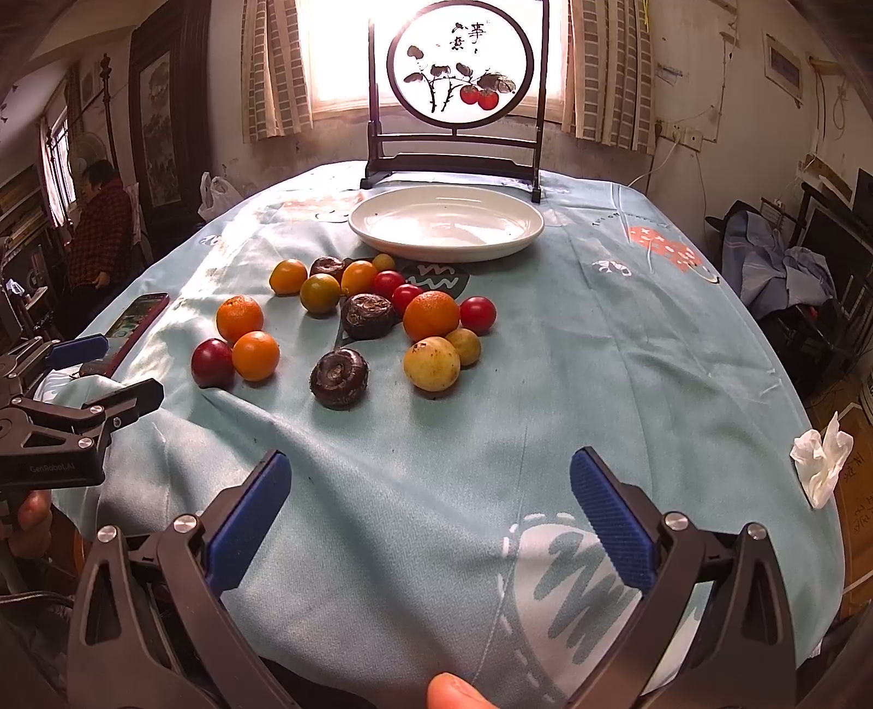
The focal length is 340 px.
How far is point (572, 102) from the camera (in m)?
0.817
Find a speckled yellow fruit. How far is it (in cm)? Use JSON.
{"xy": [431, 362], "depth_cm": 21.8}
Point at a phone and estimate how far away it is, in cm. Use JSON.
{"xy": [150, 306], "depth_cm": 32.5}
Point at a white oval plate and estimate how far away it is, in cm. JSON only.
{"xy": [429, 222], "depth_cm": 45.7}
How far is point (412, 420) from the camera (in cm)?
21.6
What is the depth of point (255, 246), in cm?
42.5
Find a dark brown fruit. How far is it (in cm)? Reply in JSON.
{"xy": [338, 380], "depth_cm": 21.9}
